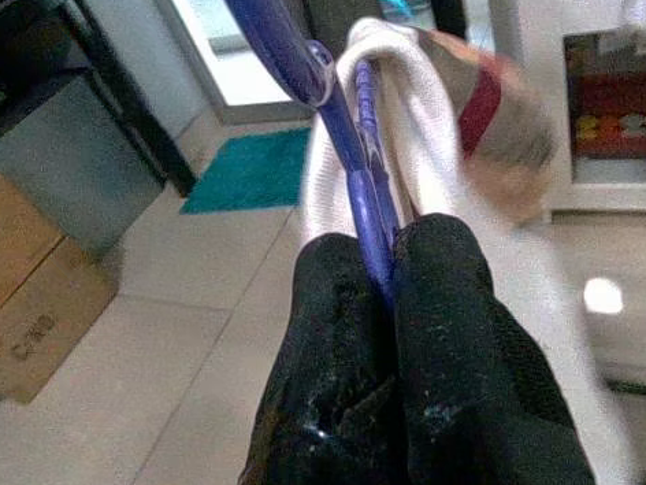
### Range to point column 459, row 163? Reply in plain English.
It's roughly 5.3 inches from the lens.

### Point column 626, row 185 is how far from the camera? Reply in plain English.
Roughly 36.5 inches.

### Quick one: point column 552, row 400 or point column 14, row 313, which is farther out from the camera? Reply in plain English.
Point column 14, row 313 is deeper.

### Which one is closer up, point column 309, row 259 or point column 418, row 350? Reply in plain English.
Point column 418, row 350 is nearer the lens.

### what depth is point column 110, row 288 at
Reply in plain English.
The depth is 48.7 inches.

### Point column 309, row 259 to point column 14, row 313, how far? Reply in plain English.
Best guess: 50.2 inches.

